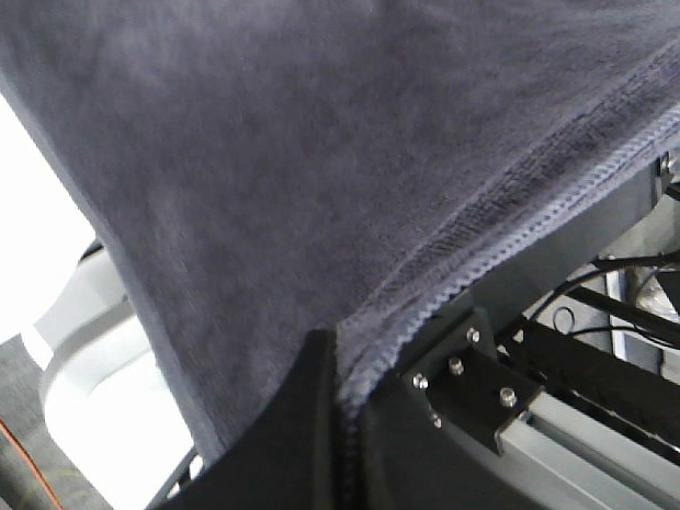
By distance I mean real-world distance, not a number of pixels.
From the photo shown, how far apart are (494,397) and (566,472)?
2.27 inches

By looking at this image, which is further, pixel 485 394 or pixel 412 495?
pixel 485 394

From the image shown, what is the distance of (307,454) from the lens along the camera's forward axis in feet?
0.242

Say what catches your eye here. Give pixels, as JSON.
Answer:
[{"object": "towel", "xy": [316, 155]}]

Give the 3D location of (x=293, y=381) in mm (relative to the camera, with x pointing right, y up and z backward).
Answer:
(-8, -22, -95)

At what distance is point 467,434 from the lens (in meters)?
0.350

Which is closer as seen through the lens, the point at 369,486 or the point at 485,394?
the point at 369,486

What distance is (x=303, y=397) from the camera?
90mm

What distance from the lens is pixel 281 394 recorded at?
90mm

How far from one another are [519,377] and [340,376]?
0.276 meters

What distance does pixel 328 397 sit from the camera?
0.296ft

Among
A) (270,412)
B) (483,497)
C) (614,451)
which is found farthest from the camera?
(614,451)

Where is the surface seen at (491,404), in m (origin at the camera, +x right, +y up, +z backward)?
(0.092, -0.090, -0.337)

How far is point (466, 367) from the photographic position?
36.1 centimetres

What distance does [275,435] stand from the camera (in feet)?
0.257

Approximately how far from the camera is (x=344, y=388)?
0.091 metres

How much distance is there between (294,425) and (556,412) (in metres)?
0.284

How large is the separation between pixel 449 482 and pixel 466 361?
0.308 m
